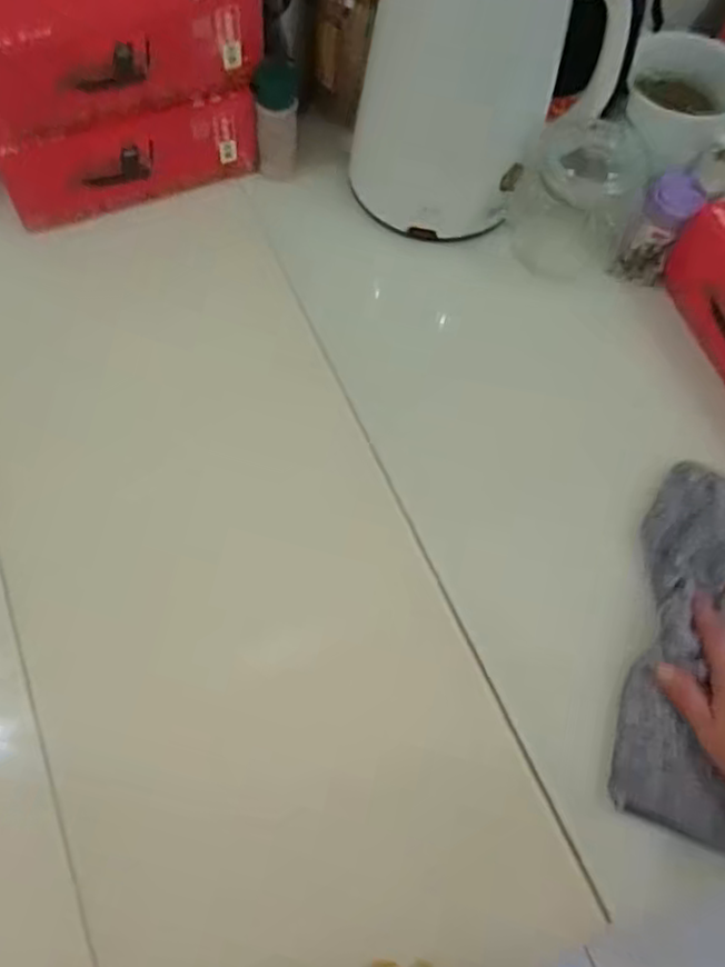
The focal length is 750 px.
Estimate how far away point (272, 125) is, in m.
0.680
